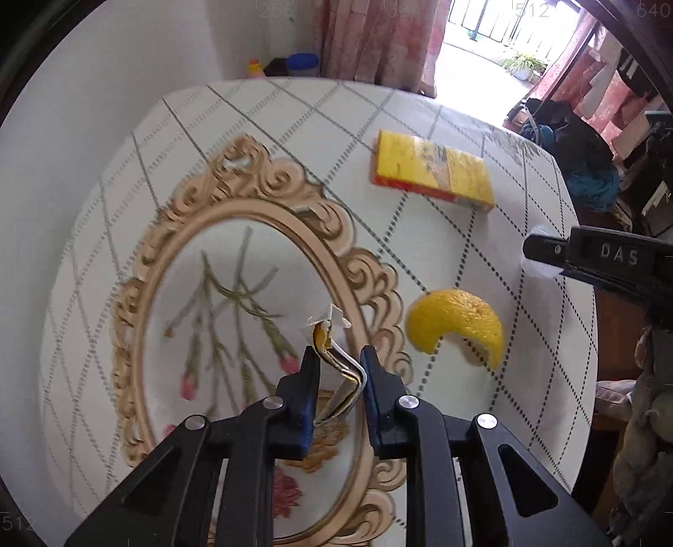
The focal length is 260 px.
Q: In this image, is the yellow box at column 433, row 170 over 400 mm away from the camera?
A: no
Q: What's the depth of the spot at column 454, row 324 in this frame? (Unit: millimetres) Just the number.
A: 137
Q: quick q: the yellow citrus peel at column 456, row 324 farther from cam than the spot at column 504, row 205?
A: no
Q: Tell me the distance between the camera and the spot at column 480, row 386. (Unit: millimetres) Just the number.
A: 135
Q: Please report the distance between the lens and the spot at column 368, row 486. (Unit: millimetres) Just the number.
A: 115
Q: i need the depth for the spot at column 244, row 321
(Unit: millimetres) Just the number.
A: 139
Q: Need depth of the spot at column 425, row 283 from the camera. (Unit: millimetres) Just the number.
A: 153
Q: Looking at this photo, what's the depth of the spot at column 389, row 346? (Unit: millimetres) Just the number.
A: 140
